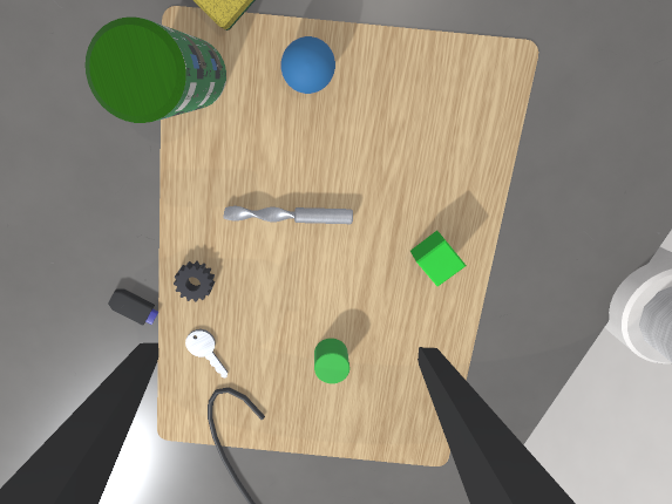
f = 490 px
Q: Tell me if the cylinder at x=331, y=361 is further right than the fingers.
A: yes
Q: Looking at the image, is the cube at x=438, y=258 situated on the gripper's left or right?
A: right
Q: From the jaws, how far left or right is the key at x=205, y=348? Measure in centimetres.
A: 7.9 cm to the left
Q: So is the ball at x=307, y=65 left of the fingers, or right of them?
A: right
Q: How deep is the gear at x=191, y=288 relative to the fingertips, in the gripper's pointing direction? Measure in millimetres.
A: 261 mm
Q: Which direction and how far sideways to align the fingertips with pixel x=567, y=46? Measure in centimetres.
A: 20.7 cm to the right
